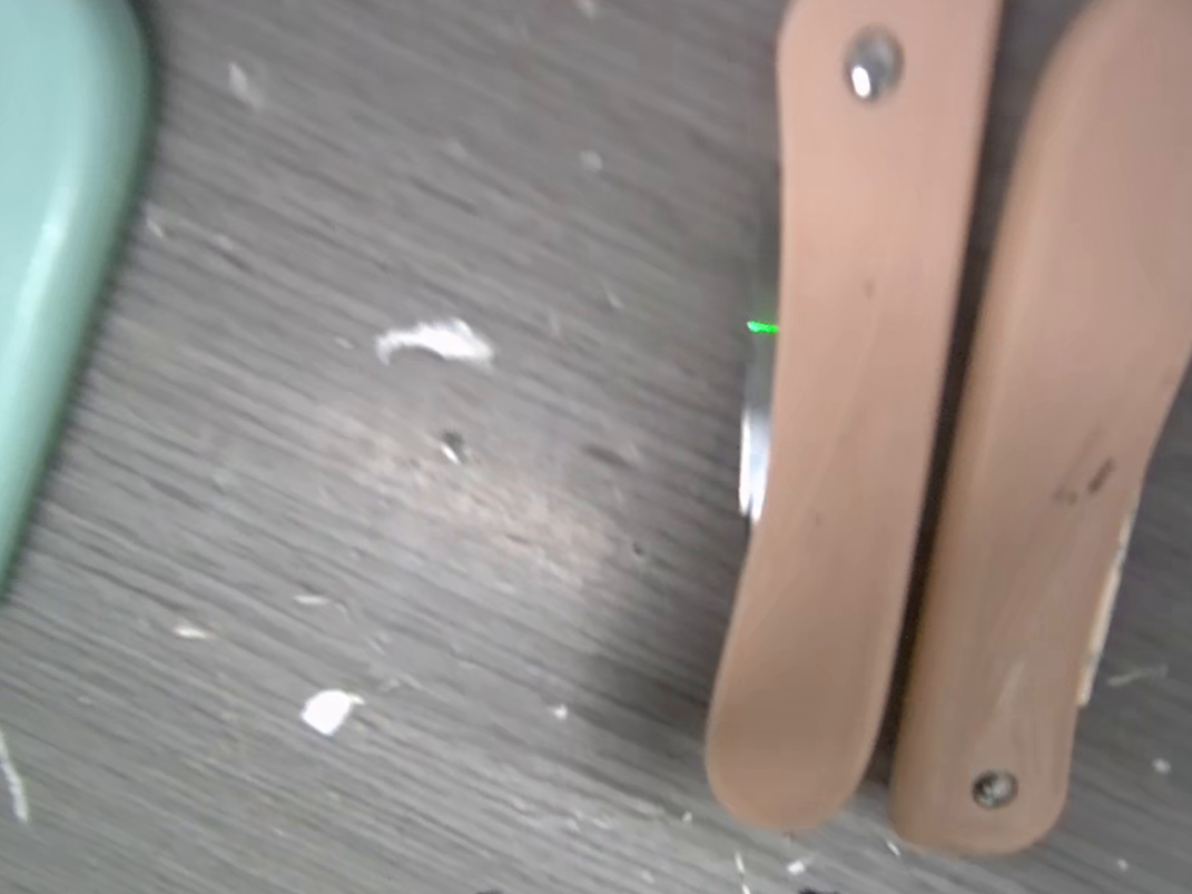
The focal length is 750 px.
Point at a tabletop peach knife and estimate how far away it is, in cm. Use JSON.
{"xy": [1165, 92], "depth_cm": 7.3}
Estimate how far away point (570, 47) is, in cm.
8.7
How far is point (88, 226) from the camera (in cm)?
9.5
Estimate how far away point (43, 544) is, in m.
0.12
